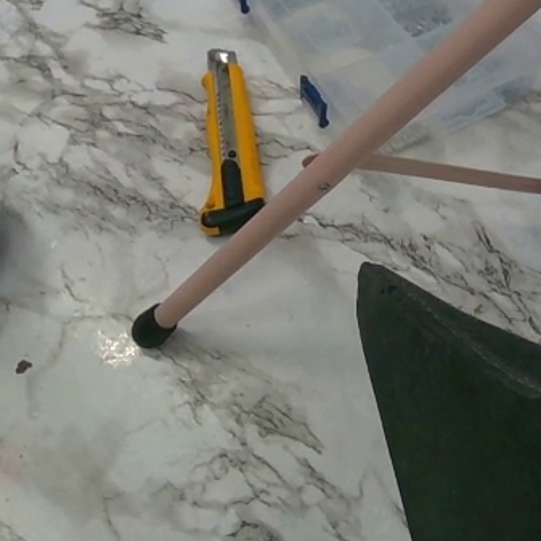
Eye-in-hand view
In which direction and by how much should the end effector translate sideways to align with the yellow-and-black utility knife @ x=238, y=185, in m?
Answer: right: 0.03 m
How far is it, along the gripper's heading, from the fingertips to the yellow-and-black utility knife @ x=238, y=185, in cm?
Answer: 17 cm
